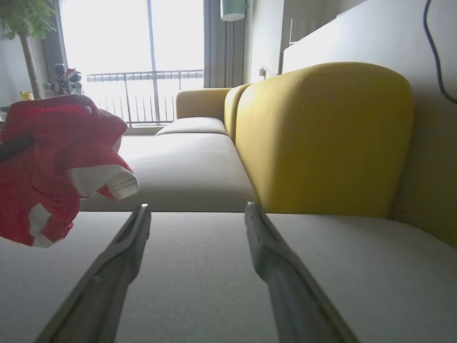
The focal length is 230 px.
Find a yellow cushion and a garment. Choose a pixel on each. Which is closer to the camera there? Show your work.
Yellow cushion: at (325, 117), depth ≈ 52.7 cm
Garment: at (72, 166), depth ≈ 24.1 cm
Comparison: 24.1 < 52.7
Closer: garment
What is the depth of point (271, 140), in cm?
62.5
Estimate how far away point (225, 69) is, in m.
3.528
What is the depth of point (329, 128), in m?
0.531
